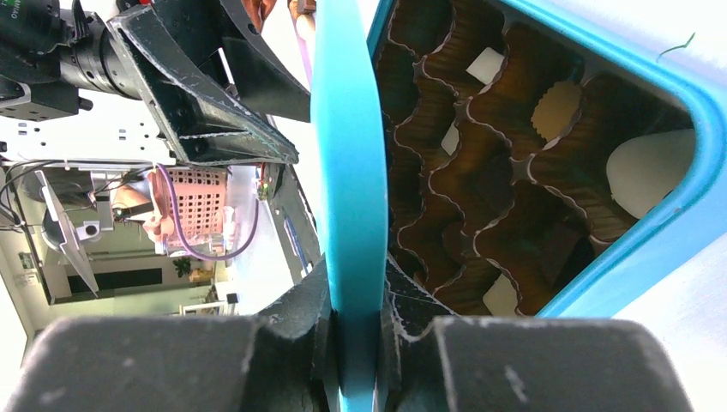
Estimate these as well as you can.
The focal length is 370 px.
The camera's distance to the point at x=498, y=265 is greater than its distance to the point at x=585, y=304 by 3.3 cm.
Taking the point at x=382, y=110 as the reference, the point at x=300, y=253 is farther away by 24.6 cm.
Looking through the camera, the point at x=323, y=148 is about 6.5 cm away.
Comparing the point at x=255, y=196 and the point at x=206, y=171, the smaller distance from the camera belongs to the point at x=255, y=196.
